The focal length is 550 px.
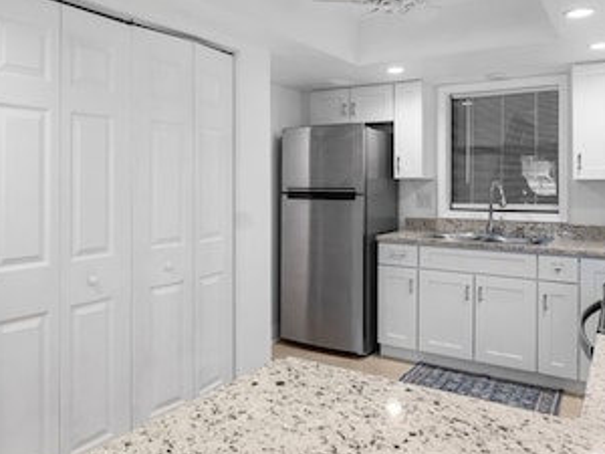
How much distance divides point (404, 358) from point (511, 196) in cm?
145

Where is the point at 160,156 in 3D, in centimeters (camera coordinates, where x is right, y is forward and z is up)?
(-70, 262, 35)

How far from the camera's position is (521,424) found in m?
0.83

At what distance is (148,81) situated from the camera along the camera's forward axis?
2.52 meters

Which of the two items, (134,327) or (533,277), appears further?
(533,277)

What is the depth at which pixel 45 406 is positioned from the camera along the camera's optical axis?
2181 mm

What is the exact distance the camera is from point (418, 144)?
166 inches

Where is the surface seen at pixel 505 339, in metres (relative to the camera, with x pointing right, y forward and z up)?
(1.29, 3.76, -0.71)

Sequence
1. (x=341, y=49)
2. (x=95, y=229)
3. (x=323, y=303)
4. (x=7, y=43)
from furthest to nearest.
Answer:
1. (x=323, y=303)
2. (x=341, y=49)
3. (x=95, y=229)
4. (x=7, y=43)

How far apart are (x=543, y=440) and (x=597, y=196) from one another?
3646 mm

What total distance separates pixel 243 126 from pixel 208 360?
130cm

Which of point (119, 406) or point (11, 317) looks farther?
point (119, 406)

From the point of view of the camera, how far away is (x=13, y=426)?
207 cm

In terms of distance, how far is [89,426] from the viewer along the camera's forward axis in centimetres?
237

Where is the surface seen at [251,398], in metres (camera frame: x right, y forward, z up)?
(-0.08, 0.89, -0.27)

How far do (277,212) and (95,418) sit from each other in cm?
243

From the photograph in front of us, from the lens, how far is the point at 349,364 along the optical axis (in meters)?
4.05

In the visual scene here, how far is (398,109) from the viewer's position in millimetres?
4266

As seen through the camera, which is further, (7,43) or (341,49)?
(341,49)

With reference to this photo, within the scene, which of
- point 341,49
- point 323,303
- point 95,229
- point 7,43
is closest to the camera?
point 7,43

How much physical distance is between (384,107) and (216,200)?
75.4 inches

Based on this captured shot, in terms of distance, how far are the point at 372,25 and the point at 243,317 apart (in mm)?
2069

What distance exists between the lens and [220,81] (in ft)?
9.69
